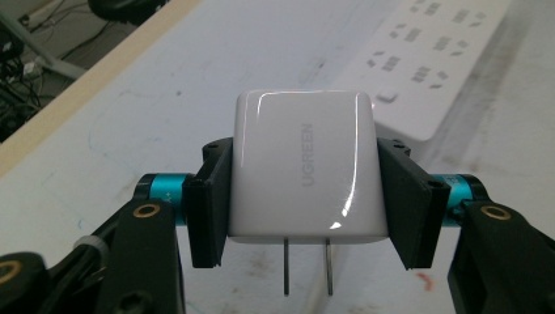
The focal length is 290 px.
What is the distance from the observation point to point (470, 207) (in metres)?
0.073

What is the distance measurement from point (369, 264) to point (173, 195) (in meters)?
0.150

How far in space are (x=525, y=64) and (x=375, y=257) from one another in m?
0.225

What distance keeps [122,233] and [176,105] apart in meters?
0.245

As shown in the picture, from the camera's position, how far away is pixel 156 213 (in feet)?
0.232

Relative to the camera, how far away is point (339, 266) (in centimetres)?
18.8

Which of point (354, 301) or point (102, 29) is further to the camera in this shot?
point (102, 29)

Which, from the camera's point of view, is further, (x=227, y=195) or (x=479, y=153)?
(x=479, y=153)

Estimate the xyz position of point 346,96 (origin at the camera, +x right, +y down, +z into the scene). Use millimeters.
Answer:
(25, -22, 104)

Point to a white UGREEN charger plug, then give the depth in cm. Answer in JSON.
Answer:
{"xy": [304, 166], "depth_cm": 9.4}

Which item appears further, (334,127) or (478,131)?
(478,131)

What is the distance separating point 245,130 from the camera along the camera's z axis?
0.327 ft

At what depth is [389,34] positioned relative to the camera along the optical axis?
0.253 metres

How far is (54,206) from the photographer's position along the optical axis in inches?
9.68

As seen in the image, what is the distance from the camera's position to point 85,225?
0.758ft

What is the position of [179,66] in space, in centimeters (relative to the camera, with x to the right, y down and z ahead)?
(-11.0, -10.3, 31.9)

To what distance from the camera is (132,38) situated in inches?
14.81

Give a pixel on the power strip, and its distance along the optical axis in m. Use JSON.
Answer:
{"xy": [432, 66], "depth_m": 0.227}

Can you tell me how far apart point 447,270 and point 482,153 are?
9.6cm
